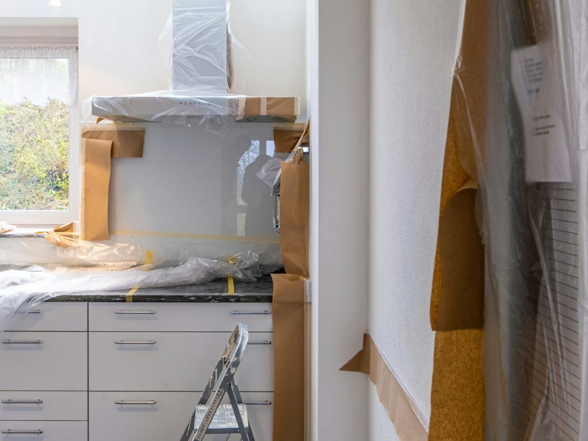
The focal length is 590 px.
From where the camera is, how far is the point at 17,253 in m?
2.87

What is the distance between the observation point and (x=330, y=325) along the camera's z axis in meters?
1.98

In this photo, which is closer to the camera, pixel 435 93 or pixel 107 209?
pixel 435 93

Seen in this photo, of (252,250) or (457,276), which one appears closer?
(457,276)

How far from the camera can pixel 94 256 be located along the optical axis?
2.87 meters

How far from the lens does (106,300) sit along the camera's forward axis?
2359 mm

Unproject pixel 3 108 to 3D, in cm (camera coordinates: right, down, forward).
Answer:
(-159, -61, 308)

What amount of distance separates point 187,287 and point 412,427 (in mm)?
1509

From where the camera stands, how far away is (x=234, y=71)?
9.43ft

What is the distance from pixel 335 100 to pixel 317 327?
762 millimetres

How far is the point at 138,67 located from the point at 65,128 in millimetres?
570

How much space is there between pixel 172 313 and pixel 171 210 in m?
0.70

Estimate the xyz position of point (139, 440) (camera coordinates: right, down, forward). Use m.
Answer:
(-0.64, 0.90, 2.40)

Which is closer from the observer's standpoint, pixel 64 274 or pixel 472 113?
pixel 472 113

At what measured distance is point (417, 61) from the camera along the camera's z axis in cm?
121

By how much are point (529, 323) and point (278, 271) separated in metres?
2.23

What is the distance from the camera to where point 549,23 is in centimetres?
60

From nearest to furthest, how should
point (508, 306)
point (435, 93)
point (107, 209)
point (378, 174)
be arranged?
point (508, 306) < point (435, 93) < point (378, 174) < point (107, 209)

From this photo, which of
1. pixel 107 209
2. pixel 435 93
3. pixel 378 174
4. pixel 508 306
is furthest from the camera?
pixel 107 209

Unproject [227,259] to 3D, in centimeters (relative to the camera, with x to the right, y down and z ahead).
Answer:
(-33, 19, 290)

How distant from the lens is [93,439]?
2.38 meters

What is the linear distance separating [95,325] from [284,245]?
2.78ft

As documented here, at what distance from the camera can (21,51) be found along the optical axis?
305cm
